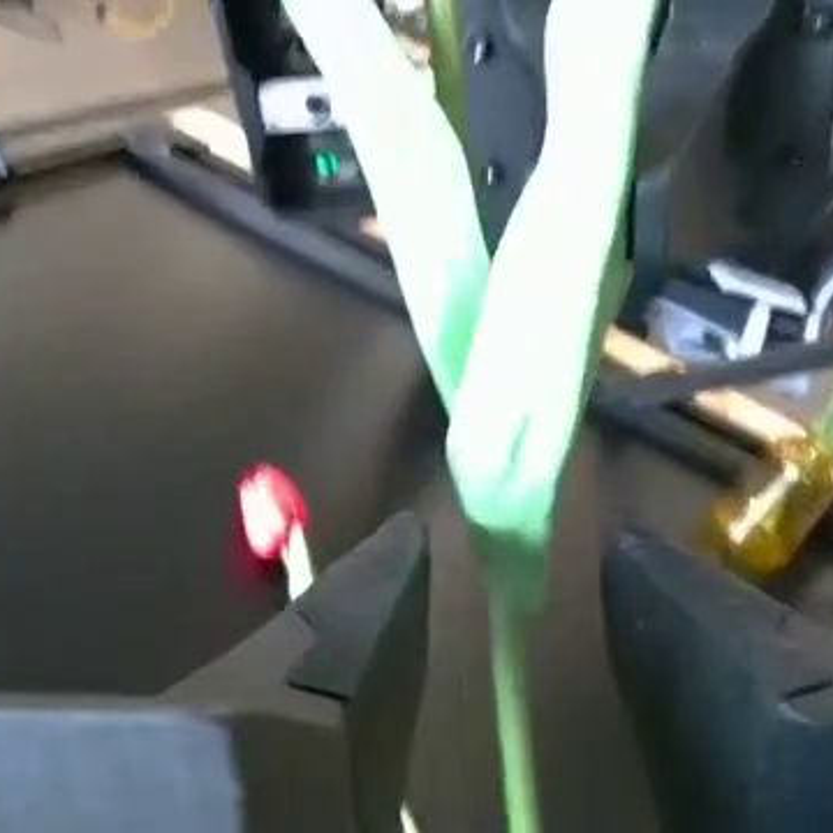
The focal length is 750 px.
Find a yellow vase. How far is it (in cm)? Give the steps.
Pixel: (767, 512)
Opposite edges: (740, 481), (810, 527)
Size in the image = √((810 − 740)² + (527 − 481)²) = 84 px
Actual size ≈ 5.9 cm
Distance from the camera = focal length × actual size / size in the image = 750 × 5.9 / 84 = 52.7 cm
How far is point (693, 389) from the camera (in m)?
0.644
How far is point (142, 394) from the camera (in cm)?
45.8
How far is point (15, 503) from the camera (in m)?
0.366
